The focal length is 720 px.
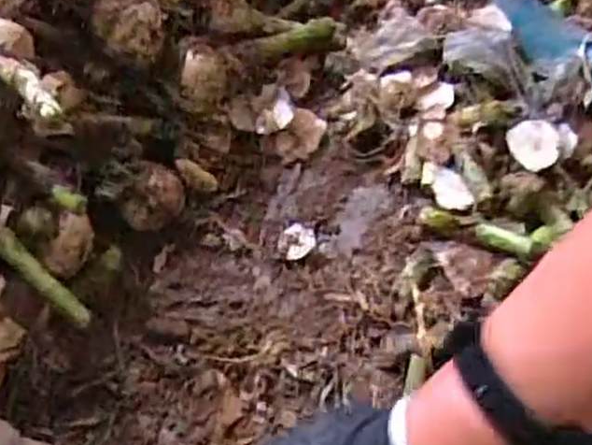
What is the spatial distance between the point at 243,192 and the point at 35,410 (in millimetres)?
232

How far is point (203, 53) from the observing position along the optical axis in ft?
1.926

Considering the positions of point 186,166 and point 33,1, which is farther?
point 186,166

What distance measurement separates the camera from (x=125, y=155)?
0.566m

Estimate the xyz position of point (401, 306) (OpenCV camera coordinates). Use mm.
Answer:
(79, 61, 543)

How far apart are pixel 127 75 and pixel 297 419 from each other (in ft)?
0.961

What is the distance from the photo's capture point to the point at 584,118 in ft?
1.857

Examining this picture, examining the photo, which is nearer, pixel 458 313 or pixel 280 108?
pixel 458 313

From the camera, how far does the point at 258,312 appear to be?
56.1 cm

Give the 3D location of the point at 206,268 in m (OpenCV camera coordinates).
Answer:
(-0.073, 0.037, 0.587)

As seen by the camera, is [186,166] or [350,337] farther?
[186,166]

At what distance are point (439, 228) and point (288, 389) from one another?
6.72 inches

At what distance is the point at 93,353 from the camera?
0.546 metres

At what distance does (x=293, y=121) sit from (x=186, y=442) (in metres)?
0.279

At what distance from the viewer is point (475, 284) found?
545 mm

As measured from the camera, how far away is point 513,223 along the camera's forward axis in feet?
1.830

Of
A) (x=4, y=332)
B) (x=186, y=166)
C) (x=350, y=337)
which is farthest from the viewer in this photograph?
(x=186, y=166)

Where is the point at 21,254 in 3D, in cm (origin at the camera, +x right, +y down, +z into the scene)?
(-18.5, 2.1, 48.0)

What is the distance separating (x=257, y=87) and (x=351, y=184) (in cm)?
12.5

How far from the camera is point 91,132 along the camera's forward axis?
0.553 meters

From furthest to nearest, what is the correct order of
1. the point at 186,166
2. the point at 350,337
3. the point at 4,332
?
1. the point at 186,166
2. the point at 350,337
3. the point at 4,332

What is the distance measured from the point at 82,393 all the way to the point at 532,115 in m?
0.406

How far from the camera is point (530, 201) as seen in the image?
1.833ft
